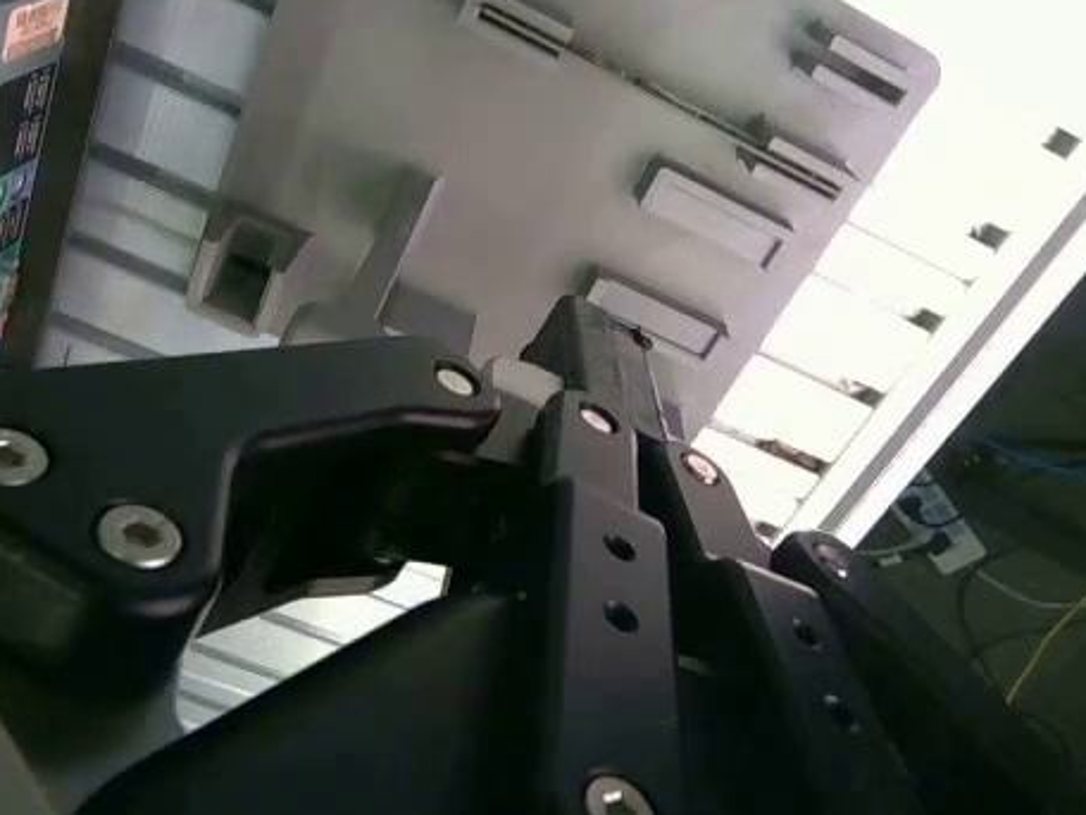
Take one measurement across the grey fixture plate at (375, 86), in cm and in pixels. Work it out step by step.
Actual size ≈ 21.4 cm
Opposite edges: (276, 8), (788, 297)
Size in pixels = √((788 - 276)² + (297 - 8)²) = 588 px
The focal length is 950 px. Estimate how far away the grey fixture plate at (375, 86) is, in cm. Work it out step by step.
Distance from the camera = focal length × actual size / size in pixels = 950 × 21.4 / 588 = 34.6 cm
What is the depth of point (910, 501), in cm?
135.7
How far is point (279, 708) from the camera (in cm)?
7.1
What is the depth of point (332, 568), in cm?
11.1
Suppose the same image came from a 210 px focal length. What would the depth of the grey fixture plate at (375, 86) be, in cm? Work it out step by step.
Distance from the camera = focal length × actual size / size in pixels = 210 × 21.4 / 588 = 7.6 cm
